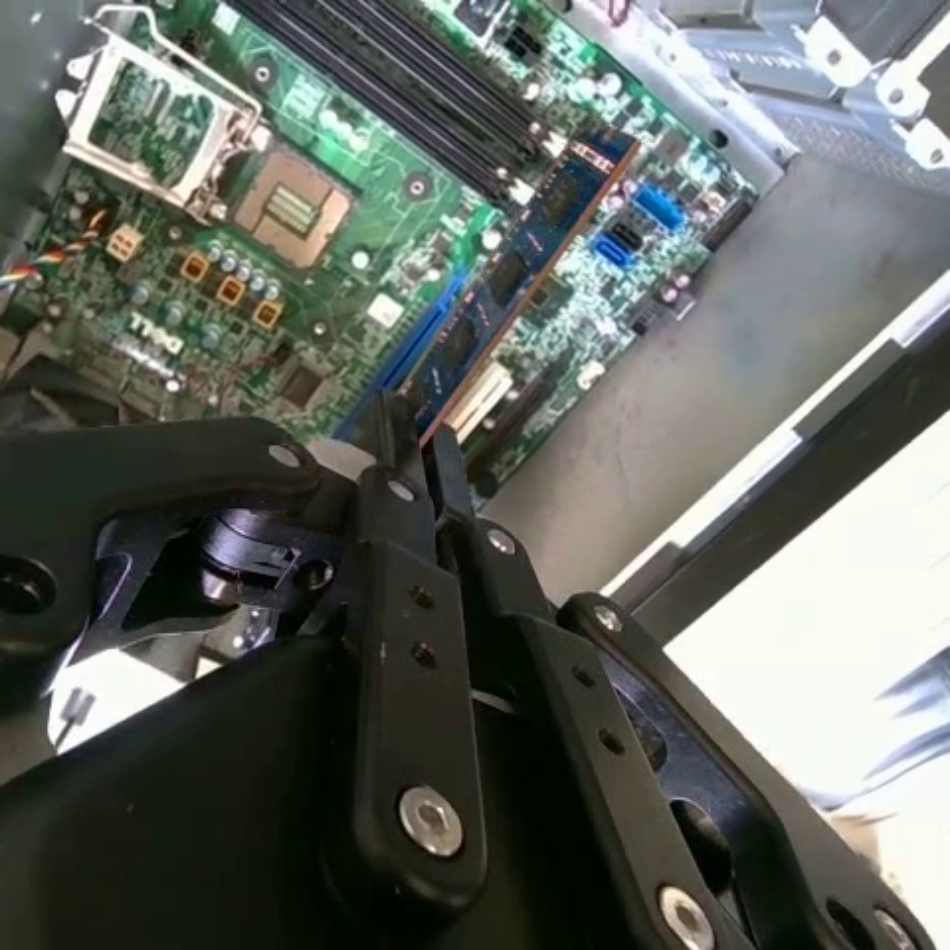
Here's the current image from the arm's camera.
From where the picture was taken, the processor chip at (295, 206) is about thirty-three centimetres away.
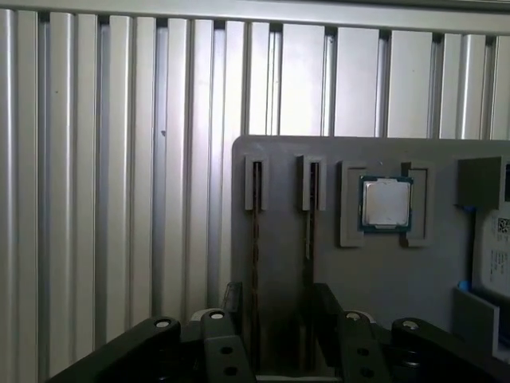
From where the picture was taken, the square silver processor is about twenty-one centimetres away.
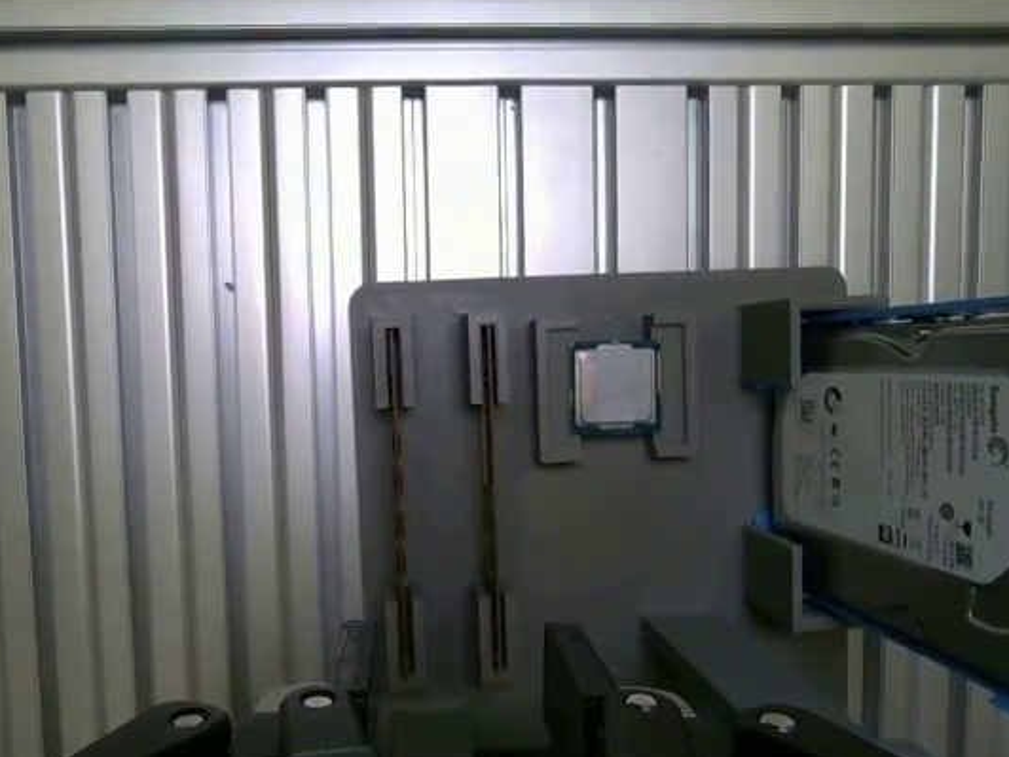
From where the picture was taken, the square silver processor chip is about thirty centimetres away.
